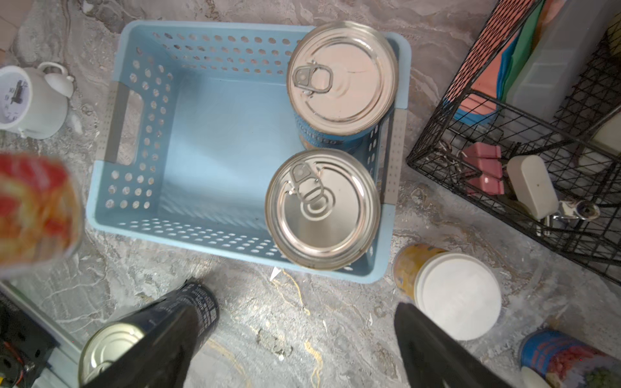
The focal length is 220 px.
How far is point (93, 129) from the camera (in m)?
0.328
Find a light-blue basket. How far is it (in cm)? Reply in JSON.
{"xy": [205, 73], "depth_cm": 30.5}
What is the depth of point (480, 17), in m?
0.274
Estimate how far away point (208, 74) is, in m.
0.306
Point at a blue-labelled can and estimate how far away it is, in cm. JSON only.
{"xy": [341, 70], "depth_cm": 17.4}
